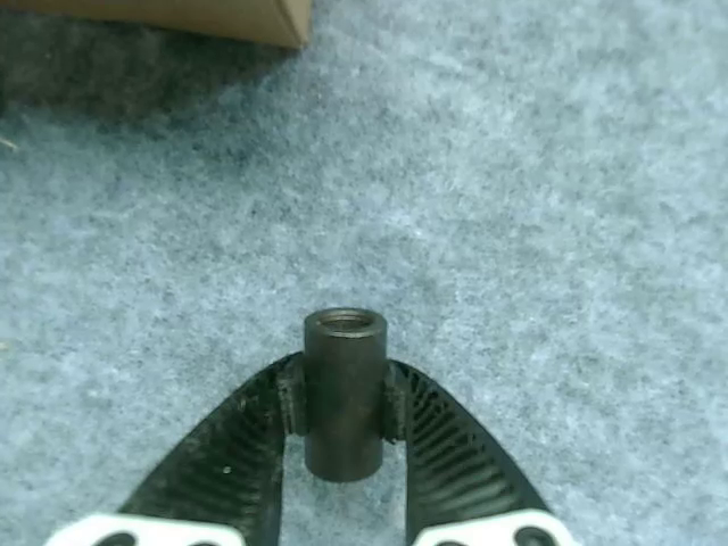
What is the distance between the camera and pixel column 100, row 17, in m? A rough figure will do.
Approx. 0.13 m

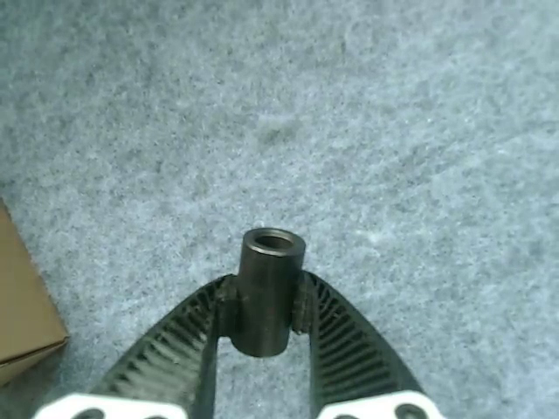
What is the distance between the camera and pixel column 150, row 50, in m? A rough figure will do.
Approx. 0.17 m

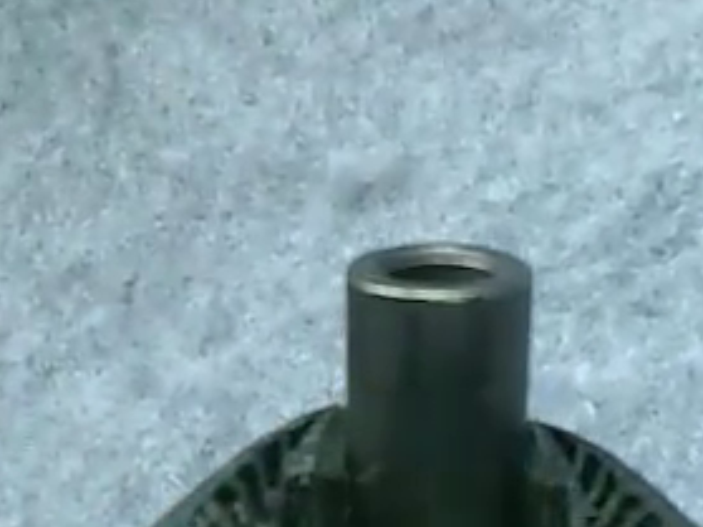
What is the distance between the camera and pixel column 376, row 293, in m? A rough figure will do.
Approx. 0.11 m

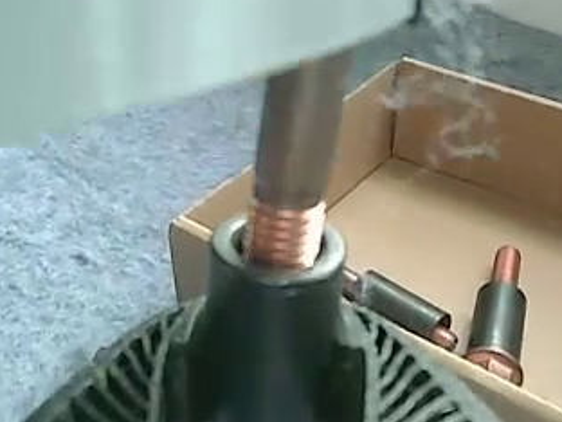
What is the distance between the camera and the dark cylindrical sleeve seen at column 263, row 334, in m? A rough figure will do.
Approx. 0.11 m

